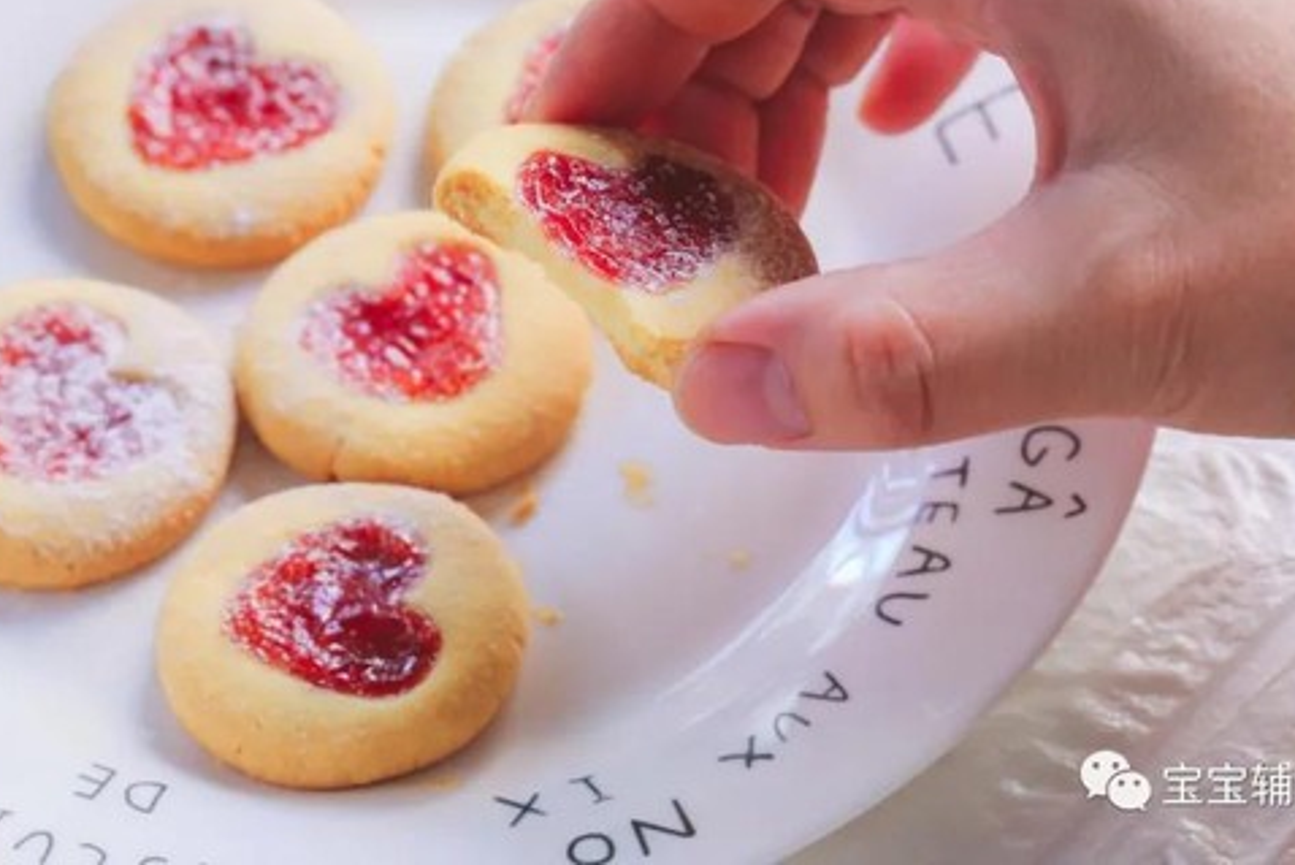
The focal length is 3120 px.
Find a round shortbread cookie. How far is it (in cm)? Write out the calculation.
Location: (627, 229)
Opposite edges: (448, 164), (808, 275)
Size in the image = sqrt((808 - 448)**2 + (275 - 164)**2) = 377 px
Physical size ~ 4.4 cm
Distance from the camera = focal length * physical size / size in the image = 3120 * 4.4 / 377 = 36.4 cm
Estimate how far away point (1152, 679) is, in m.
0.387
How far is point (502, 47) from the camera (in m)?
0.432
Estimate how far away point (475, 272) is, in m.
0.412
